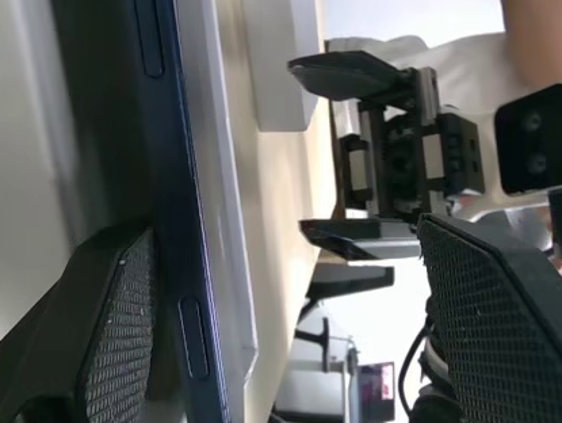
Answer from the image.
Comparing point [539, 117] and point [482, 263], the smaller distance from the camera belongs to point [482, 263].
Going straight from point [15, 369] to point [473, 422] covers 65 millimetres.
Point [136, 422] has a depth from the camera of 85 millimetres.
